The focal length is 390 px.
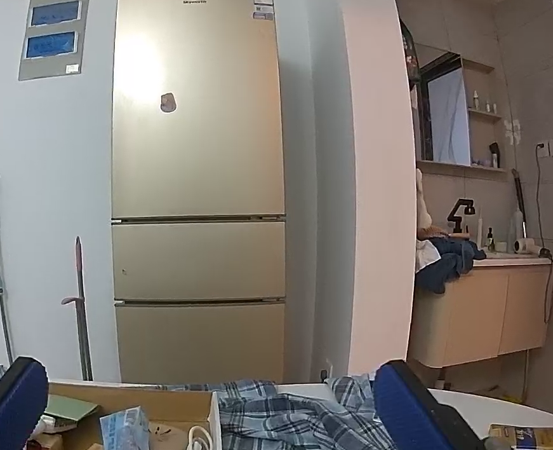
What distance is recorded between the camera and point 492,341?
1427 mm

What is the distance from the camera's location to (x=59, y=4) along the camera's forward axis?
4.893ft

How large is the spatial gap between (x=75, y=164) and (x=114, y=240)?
2.205 feet

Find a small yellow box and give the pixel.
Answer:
[527, 441]

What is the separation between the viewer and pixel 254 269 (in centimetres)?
116.2

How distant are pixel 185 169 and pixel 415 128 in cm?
120.2

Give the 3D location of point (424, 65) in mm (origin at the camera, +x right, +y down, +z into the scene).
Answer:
(809, -837, 1846)

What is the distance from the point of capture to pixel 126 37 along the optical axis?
42.68 inches

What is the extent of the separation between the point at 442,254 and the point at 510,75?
1351mm

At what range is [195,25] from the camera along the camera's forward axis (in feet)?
3.680

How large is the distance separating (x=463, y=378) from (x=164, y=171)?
1860 mm

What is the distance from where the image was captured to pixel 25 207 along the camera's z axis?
1.493 meters

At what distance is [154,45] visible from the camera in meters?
1.101

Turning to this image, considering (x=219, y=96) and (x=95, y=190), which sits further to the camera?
(x=95, y=190)

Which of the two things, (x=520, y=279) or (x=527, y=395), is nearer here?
(x=520, y=279)

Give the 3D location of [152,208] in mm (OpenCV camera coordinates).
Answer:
(-362, -52, 1109)

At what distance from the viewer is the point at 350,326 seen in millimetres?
1325

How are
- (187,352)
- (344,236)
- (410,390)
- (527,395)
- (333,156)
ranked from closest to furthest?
(410,390) < (187,352) < (344,236) < (333,156) < (527,395)
